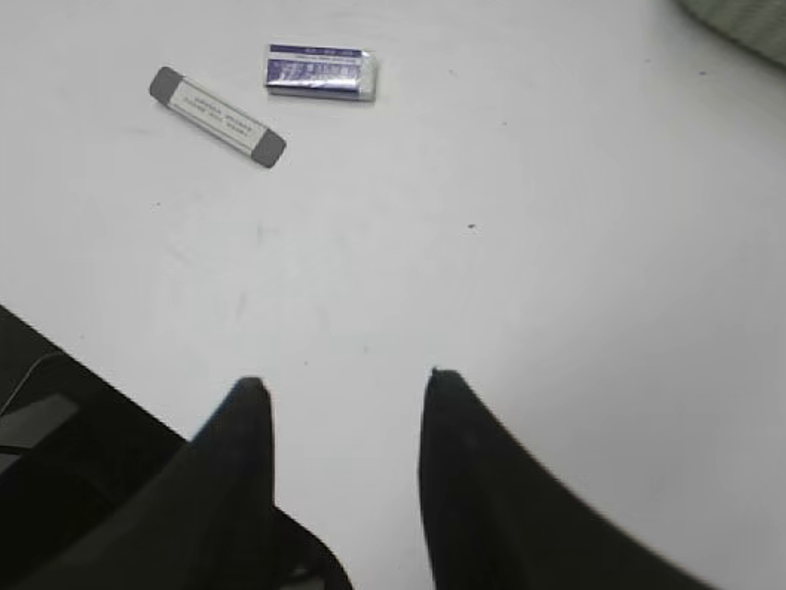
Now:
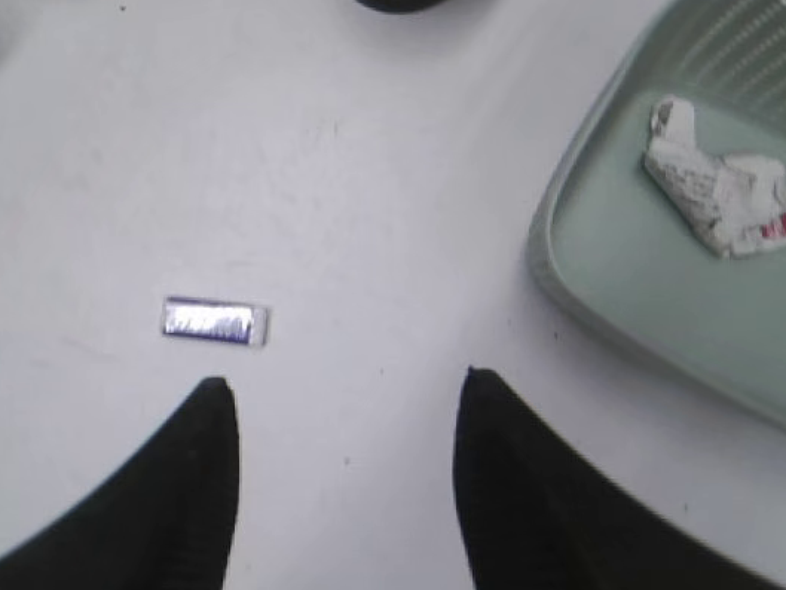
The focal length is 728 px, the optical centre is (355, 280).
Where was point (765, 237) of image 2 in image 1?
out of view
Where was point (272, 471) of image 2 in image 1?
[387, 235]
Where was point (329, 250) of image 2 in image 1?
out of view
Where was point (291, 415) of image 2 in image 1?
[407, 172]
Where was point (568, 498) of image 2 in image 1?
on the gripper
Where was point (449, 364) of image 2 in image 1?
[584, 109]
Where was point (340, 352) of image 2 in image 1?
[460, 102]
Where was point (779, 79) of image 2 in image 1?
out of view
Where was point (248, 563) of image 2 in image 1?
[363, 336]
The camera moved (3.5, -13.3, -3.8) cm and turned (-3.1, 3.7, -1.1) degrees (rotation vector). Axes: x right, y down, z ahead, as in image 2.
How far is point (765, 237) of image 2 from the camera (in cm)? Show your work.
In image 1: out of view, so can't triangulate
Depth: about 34.6 cm
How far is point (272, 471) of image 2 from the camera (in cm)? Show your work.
In image 1: (387, 235)
Lens distortion: small
With the camera's turn undone = (387, 235) rotated by (3.1, -3.7, 1.1) degrees = (341, 196)
Parallax in y = 196 - 471 = -275 px
Pixels from centre = 196 - 280 = -84 px
Depth = (focal length * move down - pixels from centre * move ahead) / parallax = (728 * (-13.3) - (-84) * (-3.8)) / (-275) = (-9682.4 - 319.2) / (-275) = -10001.6 / (-275) = 36.4 cm
